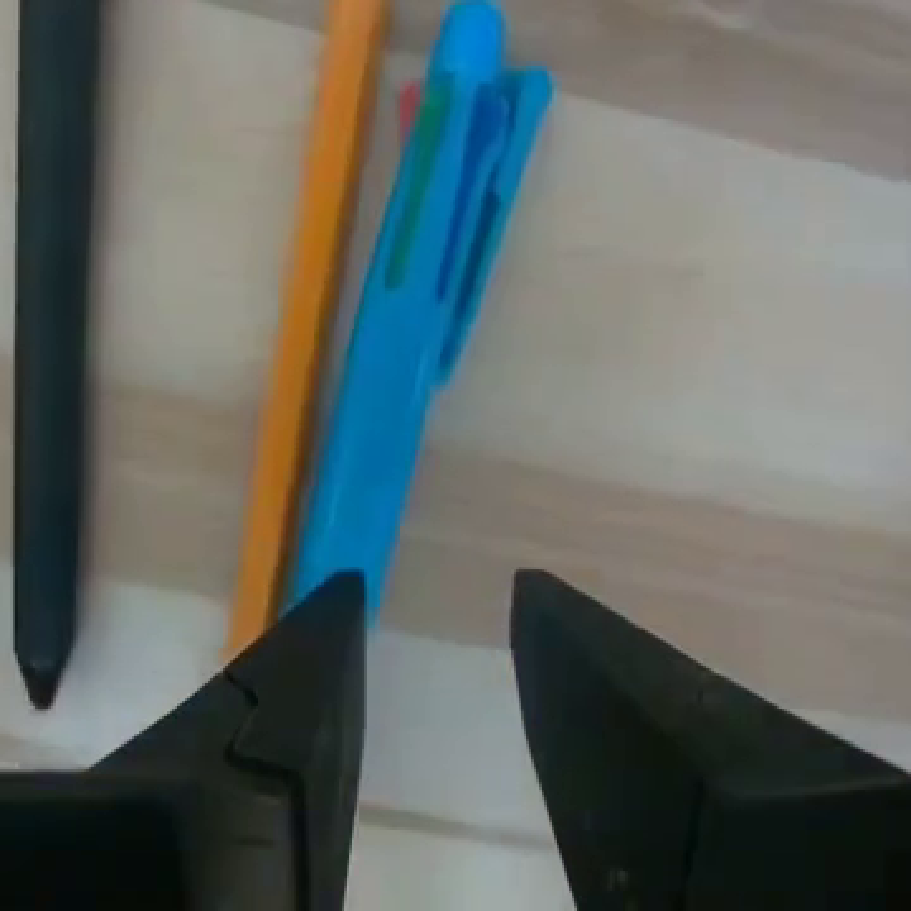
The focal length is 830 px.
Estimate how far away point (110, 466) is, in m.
0.132
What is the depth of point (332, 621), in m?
0.088
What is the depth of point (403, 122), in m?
0.115
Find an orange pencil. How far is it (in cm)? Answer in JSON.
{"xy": [322, 244], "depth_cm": 11.6}
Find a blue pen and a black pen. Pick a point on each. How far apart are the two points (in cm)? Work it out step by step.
Blue pen: pixel (487, 102), depth ≈ 10.9 cm
Black pen: pixel (64, 206), depth ≈ 11.4 cm
Difference across the image ≈ 5.9 cm
Depth difference = 11.4 − 10.9 = 0.5 cm
Straight-line distance = √(difference across the image² + depth difference²) = √(5.9² + 0.5²) = 5.9 cm
